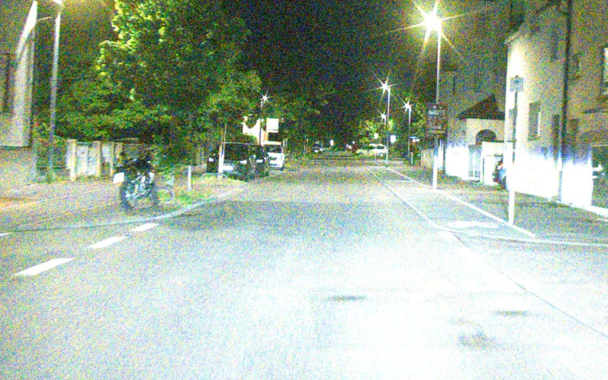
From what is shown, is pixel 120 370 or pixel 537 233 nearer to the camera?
pixel 120 370

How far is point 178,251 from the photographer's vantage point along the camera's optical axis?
44.1 ft

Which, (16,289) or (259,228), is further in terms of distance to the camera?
(259,228)

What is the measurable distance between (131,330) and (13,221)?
1001cm

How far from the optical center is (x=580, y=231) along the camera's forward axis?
651 inches

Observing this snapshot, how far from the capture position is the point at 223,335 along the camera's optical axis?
773 centimetres

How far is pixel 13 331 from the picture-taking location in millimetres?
7865

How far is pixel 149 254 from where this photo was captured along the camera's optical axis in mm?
13119

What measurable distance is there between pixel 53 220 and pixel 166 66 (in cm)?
632

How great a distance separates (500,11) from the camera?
44367mm

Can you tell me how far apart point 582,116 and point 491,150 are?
55.3ft

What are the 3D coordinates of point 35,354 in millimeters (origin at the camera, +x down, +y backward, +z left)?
(1153, -7003, 1980)

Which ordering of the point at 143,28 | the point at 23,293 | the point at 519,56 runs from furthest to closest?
the point at 519,56
the point at 143,28
the point at 23,293

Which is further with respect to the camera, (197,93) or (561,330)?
(197,93)

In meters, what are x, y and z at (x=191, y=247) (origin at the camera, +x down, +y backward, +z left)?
(0.82, -13.87, 1.67)

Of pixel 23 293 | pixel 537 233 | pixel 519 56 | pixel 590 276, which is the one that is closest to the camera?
pixel 23 293

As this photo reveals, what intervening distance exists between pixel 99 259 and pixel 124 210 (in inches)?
305

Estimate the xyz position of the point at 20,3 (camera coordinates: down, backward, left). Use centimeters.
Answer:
(-465, -2432, 739)

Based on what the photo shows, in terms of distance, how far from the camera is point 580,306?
8.98 metres

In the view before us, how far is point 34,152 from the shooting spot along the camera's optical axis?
25.7 metres

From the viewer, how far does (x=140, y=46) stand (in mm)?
22582

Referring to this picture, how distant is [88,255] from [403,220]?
313 inches

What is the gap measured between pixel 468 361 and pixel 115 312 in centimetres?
351
